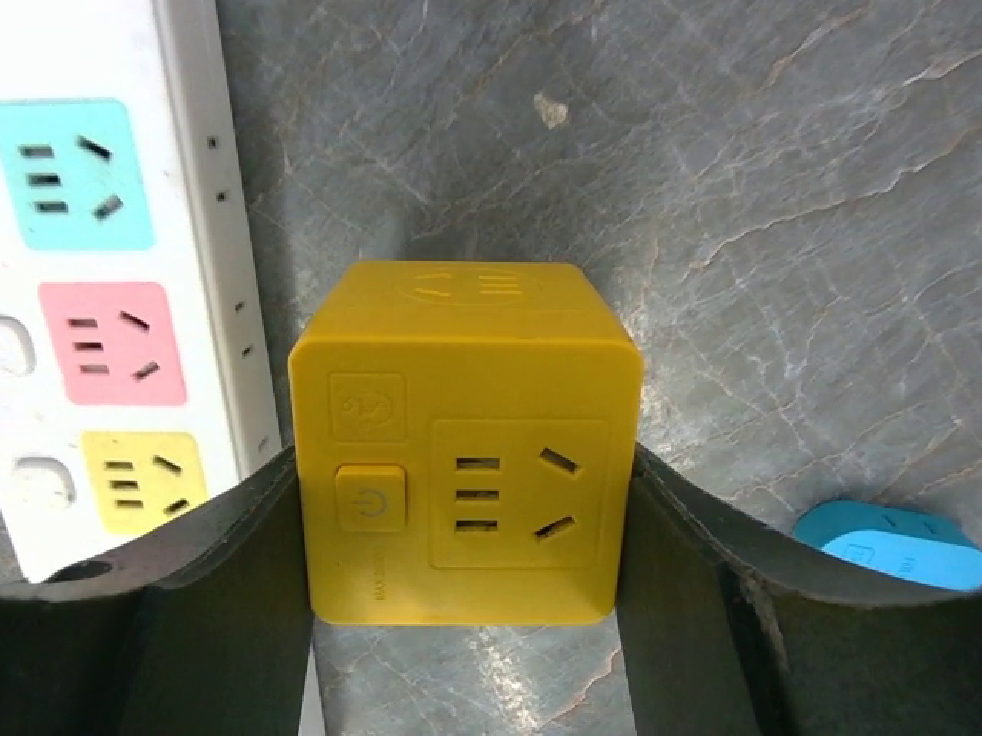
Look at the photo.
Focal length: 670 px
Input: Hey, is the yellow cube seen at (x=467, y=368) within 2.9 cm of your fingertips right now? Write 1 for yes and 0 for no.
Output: 0
